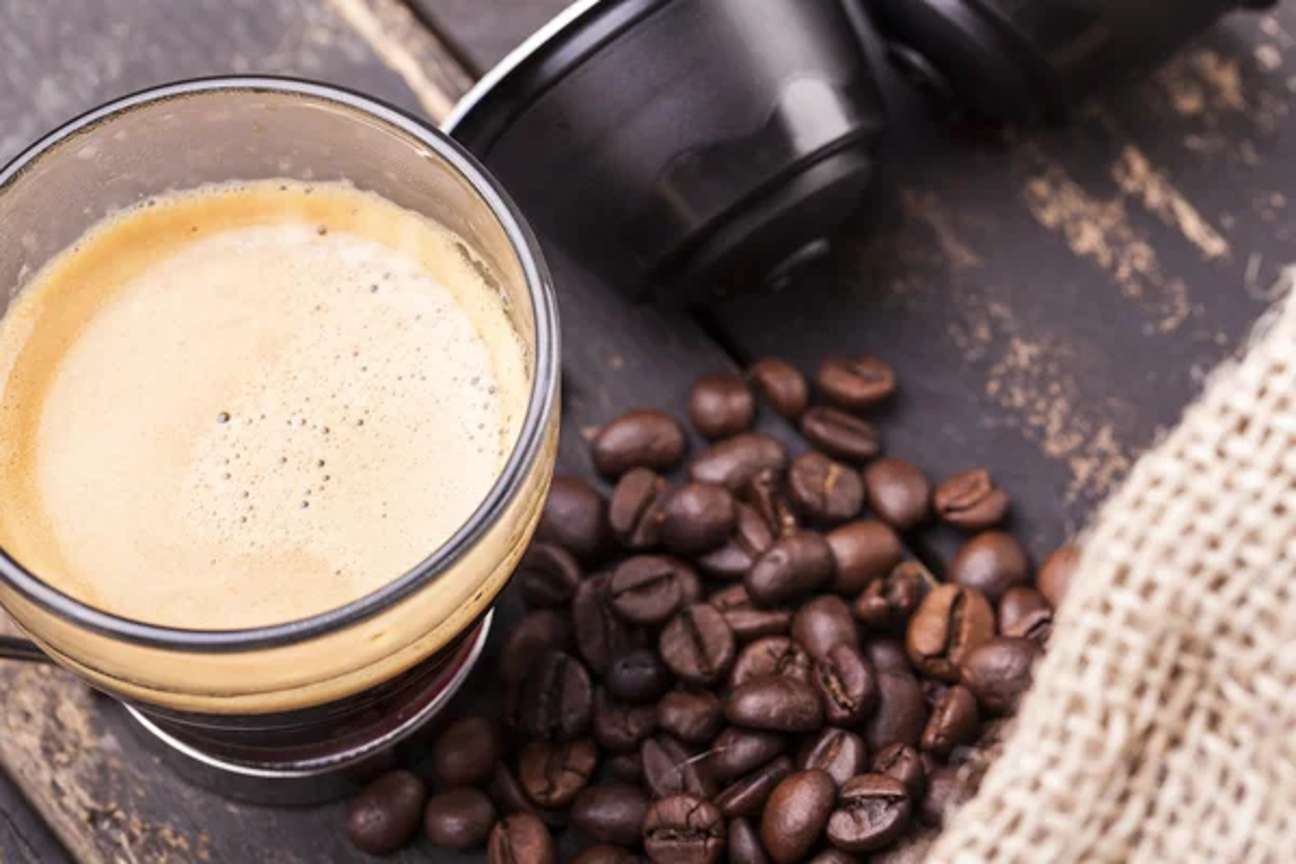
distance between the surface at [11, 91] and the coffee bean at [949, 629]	134mm
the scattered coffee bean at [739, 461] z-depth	279mm
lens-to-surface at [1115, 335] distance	291mm
